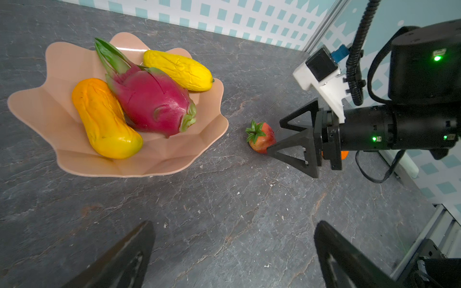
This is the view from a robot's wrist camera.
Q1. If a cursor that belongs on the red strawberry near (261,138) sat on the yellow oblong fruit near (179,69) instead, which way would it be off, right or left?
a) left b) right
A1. a

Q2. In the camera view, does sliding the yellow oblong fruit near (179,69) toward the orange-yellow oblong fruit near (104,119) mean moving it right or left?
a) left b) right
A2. a

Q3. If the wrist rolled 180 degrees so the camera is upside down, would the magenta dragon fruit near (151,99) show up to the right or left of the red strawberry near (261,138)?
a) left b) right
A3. b

